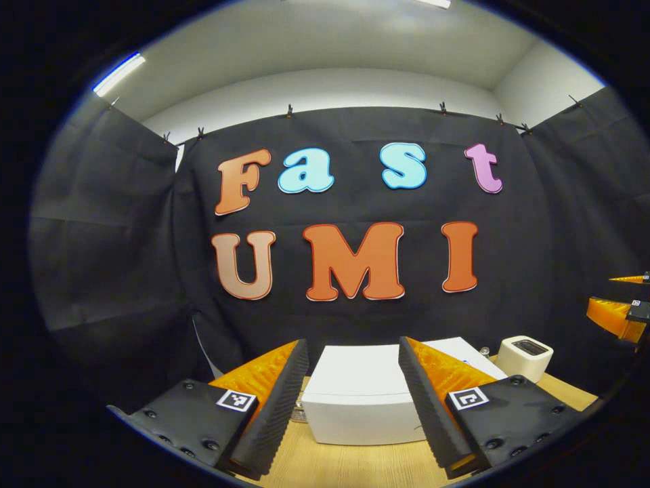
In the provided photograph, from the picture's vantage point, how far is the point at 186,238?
38.33 inches

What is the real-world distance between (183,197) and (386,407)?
1310mm

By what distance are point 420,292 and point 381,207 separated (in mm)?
407

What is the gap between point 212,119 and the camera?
1168 millimetres

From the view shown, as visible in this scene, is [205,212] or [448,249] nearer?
[448,249]

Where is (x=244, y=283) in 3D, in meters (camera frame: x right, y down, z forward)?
(-0.353, 0.192, 0.884)

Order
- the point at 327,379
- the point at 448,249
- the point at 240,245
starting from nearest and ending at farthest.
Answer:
the point at 327,379 → the point at 448,249 → the point at 240,245

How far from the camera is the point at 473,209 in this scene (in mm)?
761

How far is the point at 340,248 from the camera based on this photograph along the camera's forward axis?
0.82 metres

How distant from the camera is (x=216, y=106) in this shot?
3.890 ft

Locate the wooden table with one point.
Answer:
(349,464)

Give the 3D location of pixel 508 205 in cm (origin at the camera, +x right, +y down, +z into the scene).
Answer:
(85.5, -21.8, 73.6)

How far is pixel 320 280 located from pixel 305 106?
1.17 m

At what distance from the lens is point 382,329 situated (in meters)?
0.77

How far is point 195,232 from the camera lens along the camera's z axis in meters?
1.00

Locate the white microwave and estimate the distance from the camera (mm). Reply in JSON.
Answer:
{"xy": [363, 396], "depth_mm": 332}

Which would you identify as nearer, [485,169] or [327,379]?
[327,379]

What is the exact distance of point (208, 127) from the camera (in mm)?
1158

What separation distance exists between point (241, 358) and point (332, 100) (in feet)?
5.99

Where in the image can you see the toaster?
(525, 356)
